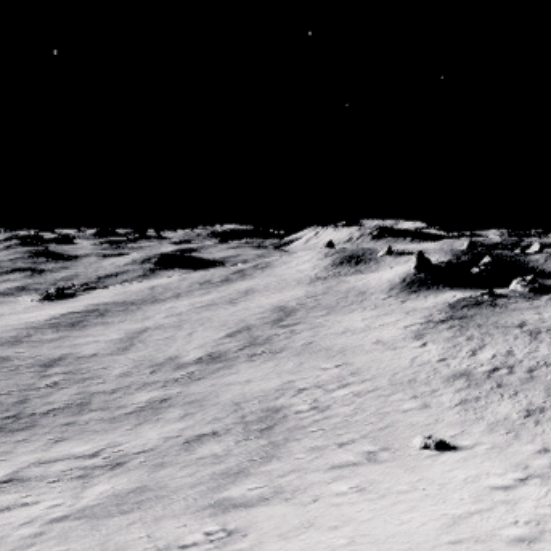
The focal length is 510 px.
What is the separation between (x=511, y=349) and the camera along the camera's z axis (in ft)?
137

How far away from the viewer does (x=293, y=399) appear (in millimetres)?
35802

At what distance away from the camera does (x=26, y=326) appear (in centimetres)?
6838

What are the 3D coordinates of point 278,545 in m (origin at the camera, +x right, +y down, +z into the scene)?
(-0.01, 8.31, 15.81)

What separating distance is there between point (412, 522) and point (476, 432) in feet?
35.5

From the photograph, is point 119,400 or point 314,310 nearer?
point 119,400

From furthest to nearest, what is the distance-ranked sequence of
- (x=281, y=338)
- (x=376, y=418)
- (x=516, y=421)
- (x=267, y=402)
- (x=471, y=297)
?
1. (x=471, y=297)
2. (x=281, y=338)
3. (x=267, y=402)
4. (x=376, y=418)
5. (x=516, y=421)

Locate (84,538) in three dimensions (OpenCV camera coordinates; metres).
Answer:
(-6.79, 9.38, 17.15)

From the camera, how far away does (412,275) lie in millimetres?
78418

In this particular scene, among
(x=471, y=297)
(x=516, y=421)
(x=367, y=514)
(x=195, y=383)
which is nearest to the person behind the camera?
(x=367, y=514)

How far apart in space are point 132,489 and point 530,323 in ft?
139

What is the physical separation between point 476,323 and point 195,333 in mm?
29254

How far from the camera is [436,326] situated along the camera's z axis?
52.8 meters

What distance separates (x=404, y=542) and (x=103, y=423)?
22204 mm

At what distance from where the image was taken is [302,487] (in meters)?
21.2

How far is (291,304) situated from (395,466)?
5088 cm

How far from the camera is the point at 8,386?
3927 centimetres

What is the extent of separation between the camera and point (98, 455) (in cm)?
2688

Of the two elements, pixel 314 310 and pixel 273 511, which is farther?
pixel 314 310

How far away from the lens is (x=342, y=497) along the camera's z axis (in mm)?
19913

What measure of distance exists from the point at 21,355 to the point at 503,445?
45.1 meters

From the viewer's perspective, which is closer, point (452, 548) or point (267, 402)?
point (452, 548)

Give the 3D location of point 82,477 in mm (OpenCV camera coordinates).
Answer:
(-9477, 10001, 23776)
